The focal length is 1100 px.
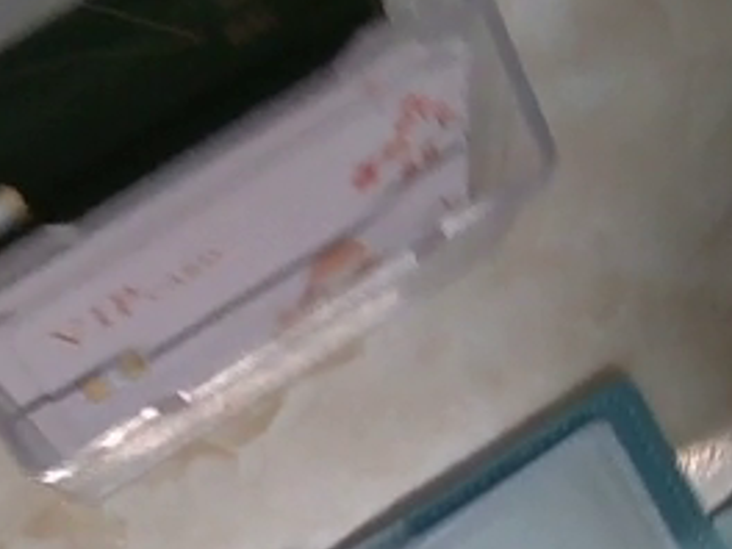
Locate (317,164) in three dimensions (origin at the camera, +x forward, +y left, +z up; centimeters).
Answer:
(18.2, 0.8, 1.8)

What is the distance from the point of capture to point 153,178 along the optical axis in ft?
0.559

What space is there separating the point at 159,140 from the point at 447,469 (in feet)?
0.337

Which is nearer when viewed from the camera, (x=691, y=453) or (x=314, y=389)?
(x=314, y=389)

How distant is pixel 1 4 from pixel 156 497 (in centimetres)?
10.8

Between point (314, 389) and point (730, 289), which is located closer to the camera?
point (314, 389)

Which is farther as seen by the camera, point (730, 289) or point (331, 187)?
point (730, 289)

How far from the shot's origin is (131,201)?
0.550 ft

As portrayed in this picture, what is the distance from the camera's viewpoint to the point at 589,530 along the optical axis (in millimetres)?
240

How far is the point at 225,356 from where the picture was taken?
0.203m

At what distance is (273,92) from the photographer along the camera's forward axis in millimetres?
178

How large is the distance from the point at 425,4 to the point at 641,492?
0.387 ft

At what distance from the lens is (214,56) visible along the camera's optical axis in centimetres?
17.8

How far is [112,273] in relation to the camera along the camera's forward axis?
0.170m

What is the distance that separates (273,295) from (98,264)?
39mm

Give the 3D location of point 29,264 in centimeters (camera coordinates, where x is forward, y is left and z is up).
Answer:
(16.2, 5.1, 0.2)

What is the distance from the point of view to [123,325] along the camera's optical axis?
0.586 ft
